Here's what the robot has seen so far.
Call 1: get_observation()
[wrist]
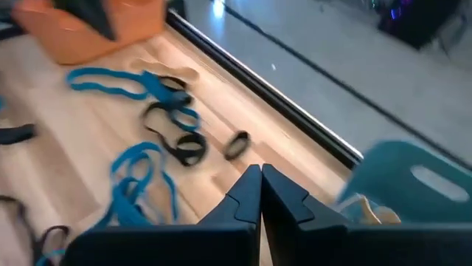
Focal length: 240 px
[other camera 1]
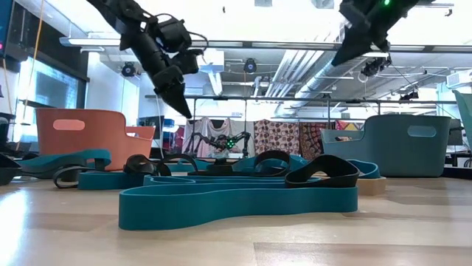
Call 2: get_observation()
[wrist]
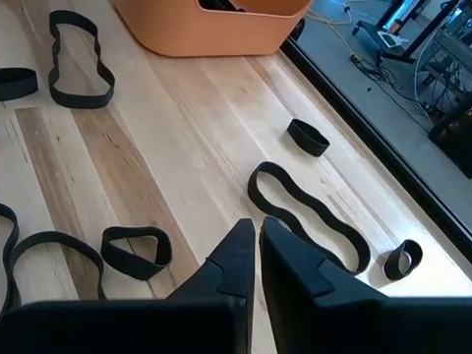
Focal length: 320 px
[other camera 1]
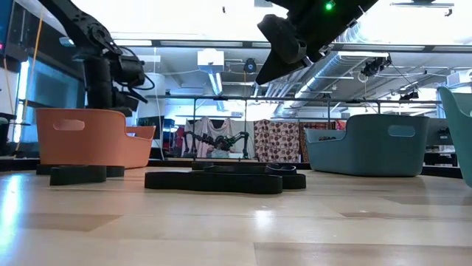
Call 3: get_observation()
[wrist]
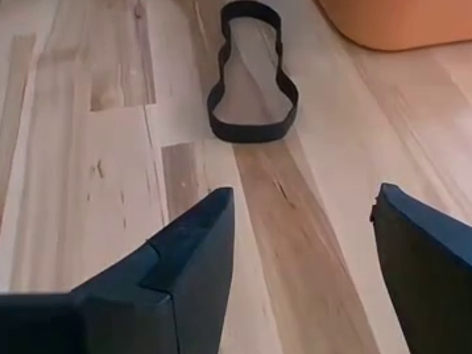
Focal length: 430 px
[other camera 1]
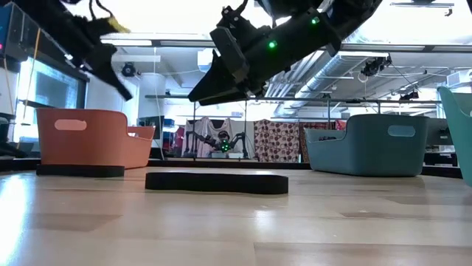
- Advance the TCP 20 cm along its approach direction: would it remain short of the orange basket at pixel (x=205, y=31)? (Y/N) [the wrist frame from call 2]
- Y.
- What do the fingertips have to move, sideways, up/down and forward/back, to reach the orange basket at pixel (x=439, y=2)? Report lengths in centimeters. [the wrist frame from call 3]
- 11.1 cm right; 3.5 cm up; 22.3 cm forward.
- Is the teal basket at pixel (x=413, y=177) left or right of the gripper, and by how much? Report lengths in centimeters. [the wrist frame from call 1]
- 20.8 cm right.
